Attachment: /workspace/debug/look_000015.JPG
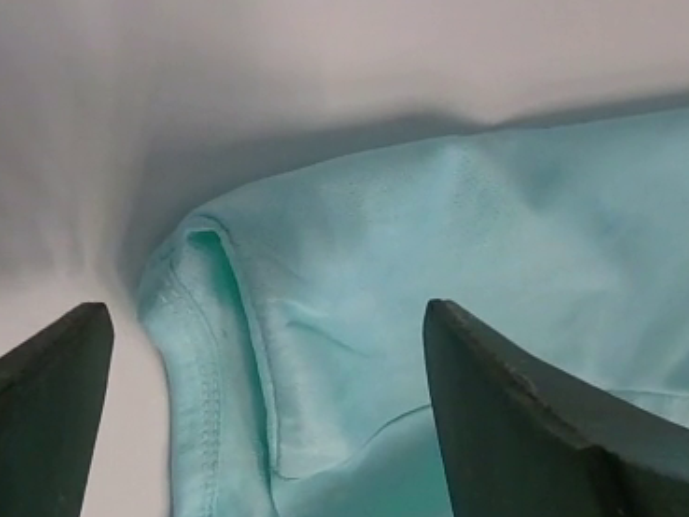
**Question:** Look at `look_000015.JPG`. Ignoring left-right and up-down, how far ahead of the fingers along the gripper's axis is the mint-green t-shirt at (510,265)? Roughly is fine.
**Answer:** 50 millimetres along the approach axis.

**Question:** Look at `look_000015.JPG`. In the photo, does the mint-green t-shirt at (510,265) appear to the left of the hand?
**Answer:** no

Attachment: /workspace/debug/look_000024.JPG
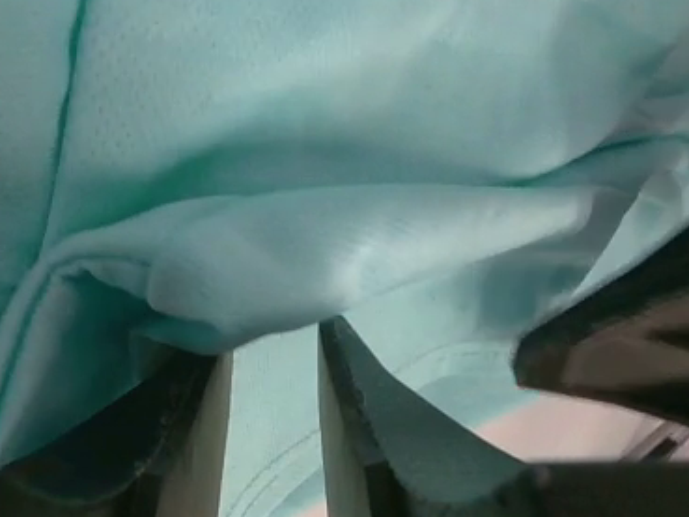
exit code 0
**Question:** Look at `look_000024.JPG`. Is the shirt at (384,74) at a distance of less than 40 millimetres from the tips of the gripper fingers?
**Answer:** no

